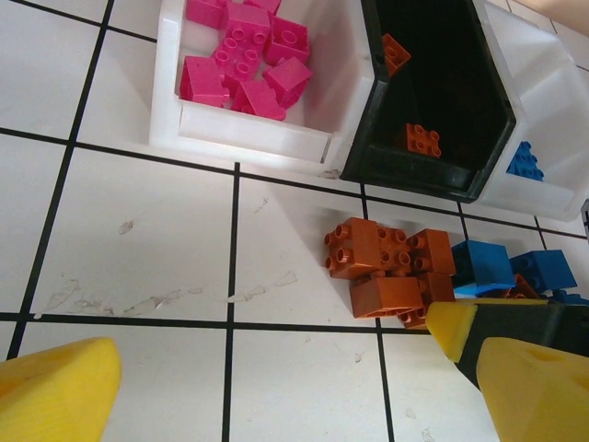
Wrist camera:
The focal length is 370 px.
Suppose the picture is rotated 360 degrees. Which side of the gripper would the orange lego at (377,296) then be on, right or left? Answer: right
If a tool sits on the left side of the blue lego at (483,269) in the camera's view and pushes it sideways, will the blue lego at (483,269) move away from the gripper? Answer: yes
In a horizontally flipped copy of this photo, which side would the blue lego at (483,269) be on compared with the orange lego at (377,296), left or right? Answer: left
